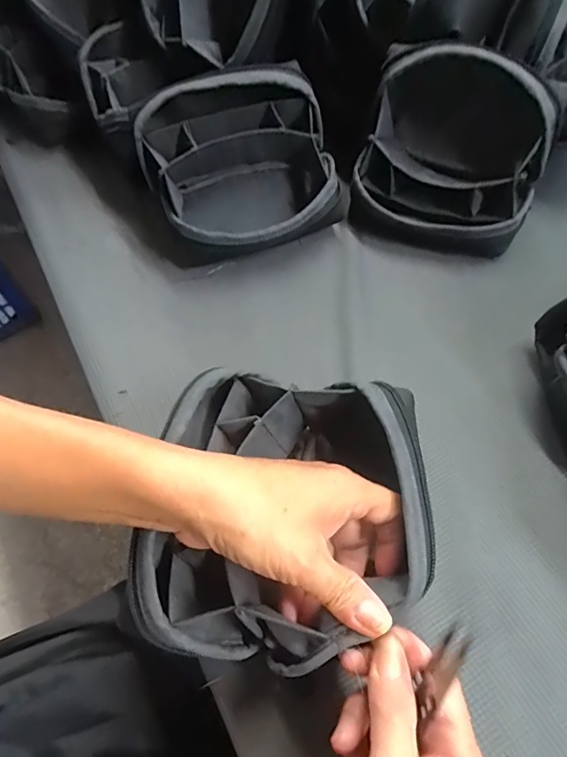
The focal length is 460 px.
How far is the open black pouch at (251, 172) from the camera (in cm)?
41.2
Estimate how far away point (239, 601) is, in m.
0.226
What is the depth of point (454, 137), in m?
0.368
